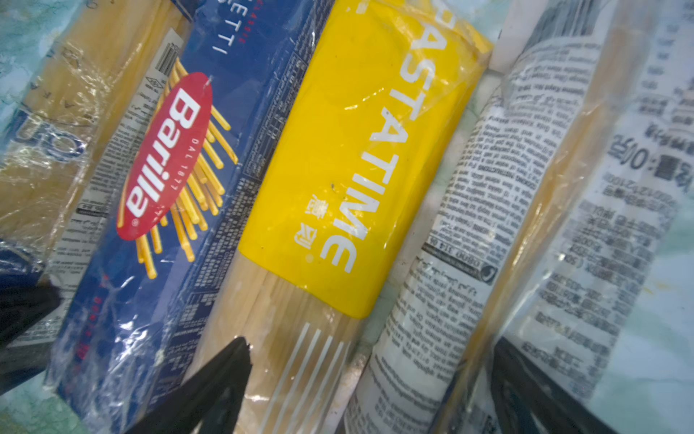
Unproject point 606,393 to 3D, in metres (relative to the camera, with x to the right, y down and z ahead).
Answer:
(0.106, 0.076, 0.107)

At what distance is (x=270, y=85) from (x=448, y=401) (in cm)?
15.6

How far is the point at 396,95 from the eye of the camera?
0.374ft

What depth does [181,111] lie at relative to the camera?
12.4 cm

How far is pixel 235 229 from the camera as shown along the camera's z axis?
0.130m

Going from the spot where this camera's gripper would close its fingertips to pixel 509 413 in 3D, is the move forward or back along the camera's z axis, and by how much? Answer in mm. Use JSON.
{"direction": "back", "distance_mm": 17}

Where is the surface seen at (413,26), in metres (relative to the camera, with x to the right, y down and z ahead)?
(0.023, -0.081, 0.116)

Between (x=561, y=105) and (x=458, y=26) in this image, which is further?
(x=458, y=26)

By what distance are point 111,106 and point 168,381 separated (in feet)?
0.506

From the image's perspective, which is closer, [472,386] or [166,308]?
[472,386]

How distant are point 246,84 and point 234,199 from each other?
55mm

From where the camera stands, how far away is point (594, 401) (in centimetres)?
10.7

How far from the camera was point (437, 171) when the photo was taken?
13.3 centimetres

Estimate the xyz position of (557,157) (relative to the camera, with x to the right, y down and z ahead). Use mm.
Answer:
(71, -18, 91)

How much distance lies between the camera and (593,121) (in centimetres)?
9.0

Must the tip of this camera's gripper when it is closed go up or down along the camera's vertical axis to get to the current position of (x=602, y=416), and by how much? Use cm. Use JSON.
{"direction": "down", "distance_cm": 3.4}

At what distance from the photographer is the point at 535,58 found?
0.102 metres

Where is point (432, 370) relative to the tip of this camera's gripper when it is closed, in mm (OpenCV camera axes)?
(27, 7, -1)

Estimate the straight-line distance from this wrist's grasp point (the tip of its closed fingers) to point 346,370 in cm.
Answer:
5.1

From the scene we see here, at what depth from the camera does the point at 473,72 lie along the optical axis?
0.405 ft

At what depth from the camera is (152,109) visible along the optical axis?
15.2 centimetres

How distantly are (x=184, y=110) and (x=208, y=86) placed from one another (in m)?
0.017

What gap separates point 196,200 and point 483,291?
5.33 inches

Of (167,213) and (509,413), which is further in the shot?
(167,213)

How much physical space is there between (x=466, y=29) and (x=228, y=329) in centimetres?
17.7
